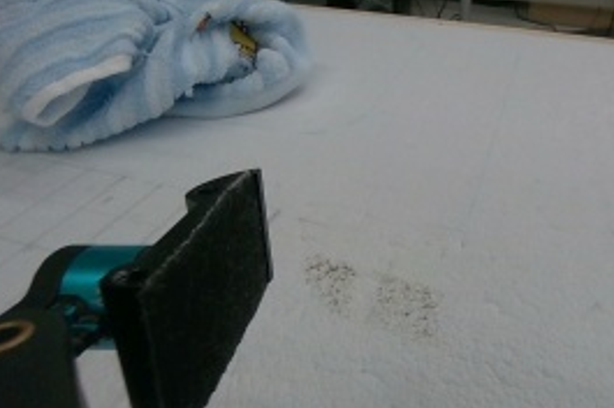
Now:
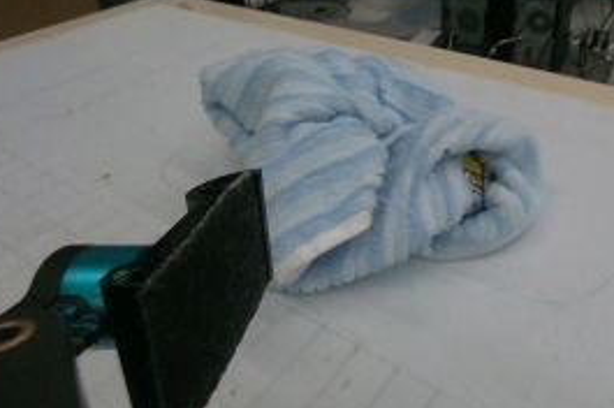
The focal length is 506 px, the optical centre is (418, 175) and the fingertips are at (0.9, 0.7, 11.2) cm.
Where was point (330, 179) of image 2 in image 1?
[84, 31]
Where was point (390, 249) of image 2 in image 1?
[154, 94]
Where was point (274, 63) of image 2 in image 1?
out of view
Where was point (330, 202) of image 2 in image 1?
[84, 49]
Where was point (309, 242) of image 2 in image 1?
[60, 79]
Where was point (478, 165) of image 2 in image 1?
[249, 40]
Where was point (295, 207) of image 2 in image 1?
[45, 52]
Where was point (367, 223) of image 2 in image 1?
[125, 67]
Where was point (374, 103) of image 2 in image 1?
out of view
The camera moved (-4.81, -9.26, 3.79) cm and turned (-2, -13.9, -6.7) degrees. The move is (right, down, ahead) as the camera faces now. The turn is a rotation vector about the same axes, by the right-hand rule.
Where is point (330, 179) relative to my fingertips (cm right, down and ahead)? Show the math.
Same point in image 1: (84, 31)
Lens distortion: small
Without the rotation = (84, 31) rotated by (2, 13.9, 6.7) degrees = (253, 1)
Parallax in y = 1 - 179 = -178 px
Pixels from centre = 1 - 175 = -174 px
Depth = (focal length · move down - pixels from centre · move ahead) / parallax = (506 · (-9.26) - (-174) · 3.79) / (-178) = (-4685.56 - (-659.46)) / (-178) = -4026.1 / (-178) = 22.6 cm
Right of the camera = (x - centre x) · depth / focal length = (330 - 418) · 22.6 / 506 = -3.9 cm
Down from the camera = (y - centre y) · depth / focal length = (179 - 175) · 22.6 / 506 = 0.2 cm
Offset = (right, down, depth) - fingertips = (-3.9, 0.2, 22.6) - (0.9, 0.7, 11.2) = (-4.8, -0.5, 11.4) cm
Would the fingertips close on that exact spot? no
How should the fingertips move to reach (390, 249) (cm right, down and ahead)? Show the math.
Same point in image 1: (154, 94)
Lens distortion: small
Without the rotation = (154, 94) rotated by (2, 13.9, 6.7) degrees = (305, 62)
Parallax in y = 62 - 249 = -187 px
Pixels from centre = 62 - 175 = -113 px
Depth = (focal length · move down - pixels from centre · move ahead) / parallax = (506 · (-9.26) - (-113) · 3.79) / (-187) = (-4685.56 - (-428.27)) / (-187) = -4257.29 / (-187) = 22.8 cm
Right of the camera = (x - centre x) · depth / focal length = (390 - 418) · 22.8 / 506 = -1.3 cm
Down from the camera = (y - centre y) · depth / focal length = (249 - 175) · 22.8 / 506 = 3.3 cm
Offset = (right, down, depth) - fingertips = (-1.3, 3.3, 22.8) - (0.9, 0.7, 11.2) = (-2.2, 2.6, 11.6) cm
Would the fingertips close on that exact spot? no
